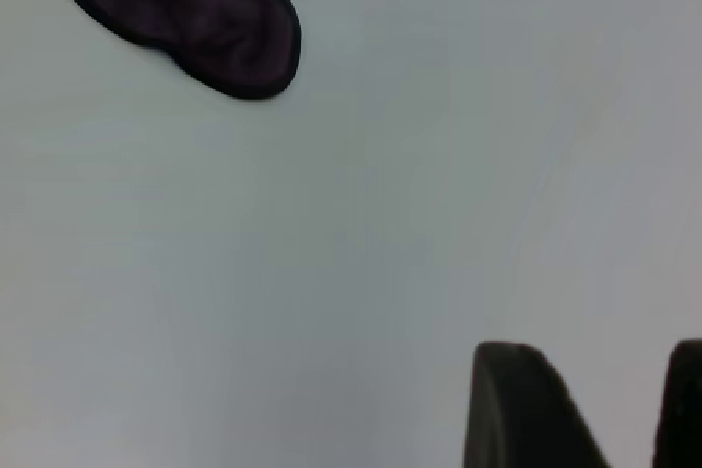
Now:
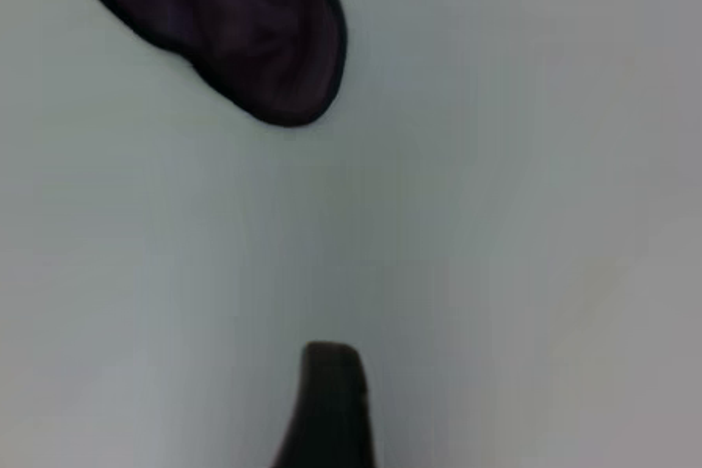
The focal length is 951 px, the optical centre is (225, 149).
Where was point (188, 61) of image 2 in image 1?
[166, 54]
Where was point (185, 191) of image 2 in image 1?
[167, 153]
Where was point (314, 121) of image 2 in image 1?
[277, 94]
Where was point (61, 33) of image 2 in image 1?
[56, 38]
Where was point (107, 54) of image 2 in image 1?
[95, 52]
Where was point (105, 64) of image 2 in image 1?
[94, 60]
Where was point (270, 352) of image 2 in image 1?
[250, 278]
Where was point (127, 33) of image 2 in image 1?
[112, 36]
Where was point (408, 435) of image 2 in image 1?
[380, 343]
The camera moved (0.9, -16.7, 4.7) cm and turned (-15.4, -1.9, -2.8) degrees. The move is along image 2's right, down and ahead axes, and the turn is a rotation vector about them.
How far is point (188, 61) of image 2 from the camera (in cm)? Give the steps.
Match in image 1: (166, 54)
Lens distortion: small
With the camera's turn undone = (166, 54) rotated by (15.4, 1.9, 2.8) degrees = (206, -220)
Disparity in y = -220 - 61 = -281 px
Pixels from centre = -220 - 149 = -369 px
Depth = (focal length * move down - pixels from centre * move ahead) / disparity = (951 * (-16.7) - (-369) * 4.7) / (-281) = (-15881.7 - (-1734.3)) / (-281) = -14147.4 / (-281) = 50.3 cm
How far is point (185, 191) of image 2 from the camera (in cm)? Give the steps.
Match in image 1: (167, 153)
Lens distortion: small
With the camera's turn undone = (167, 153) rotated by (15.4, 1.9, 2.8) degrees = (204, -111)
Disparity in y = -111 - 191 = -302 px
Pixels from centre = -111 - 149 = -260 px
Depth = (focal length * move down - pixels from centre * move ahead) / disparity = (951 * (-16.7) - (-260) * 4.7) / (-302) = (-15881.7 - (-1222)) / (-302) = -14659.7 / (-302) = 48.5 cm
